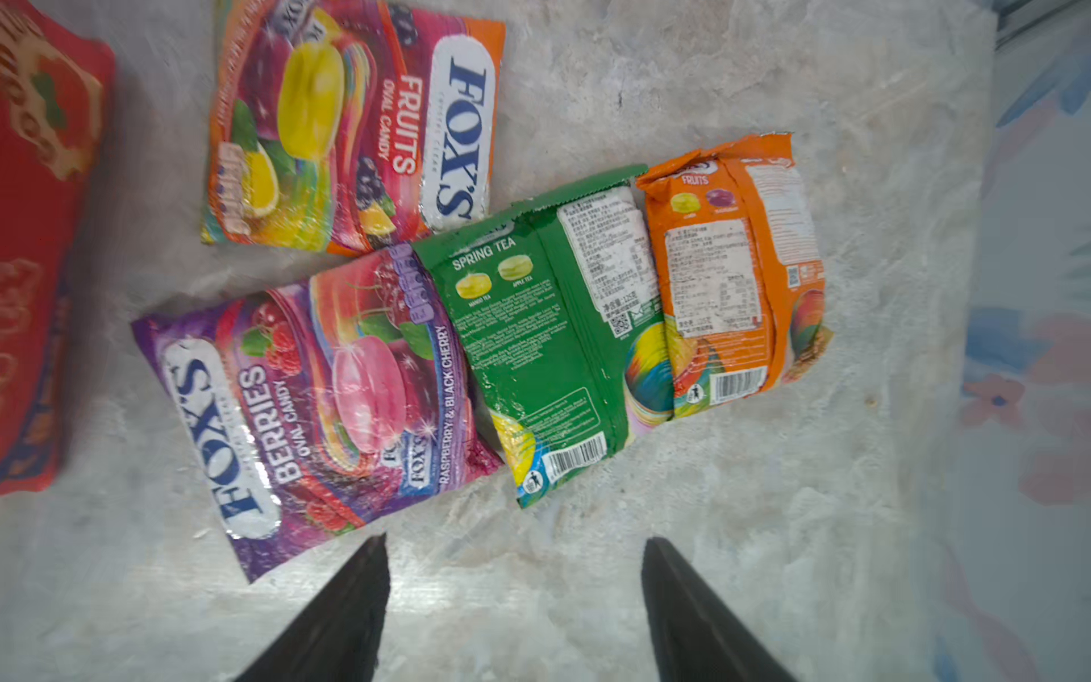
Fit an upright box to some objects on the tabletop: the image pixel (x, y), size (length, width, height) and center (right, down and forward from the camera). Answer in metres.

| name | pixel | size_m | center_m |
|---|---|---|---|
| colorful fruit candy bag | [328, 404] | [0.140, 0.126, 0.033] | [-0.111, 0.030, 0.191] |
| colorful fruit candy bag | [741, 270] | [0.155, 0.118, 0.041] | [0.119, -0.045, 0.249] |

